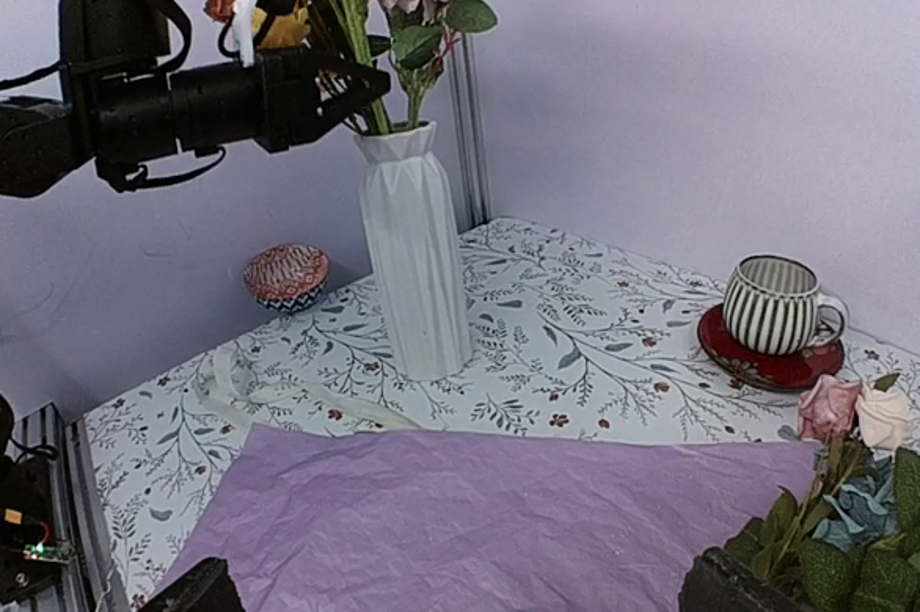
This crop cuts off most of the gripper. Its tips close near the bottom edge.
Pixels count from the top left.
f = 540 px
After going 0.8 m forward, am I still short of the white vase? No
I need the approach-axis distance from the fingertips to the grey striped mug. Roughly 0.326 m
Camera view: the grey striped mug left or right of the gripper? Right
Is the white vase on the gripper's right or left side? Left
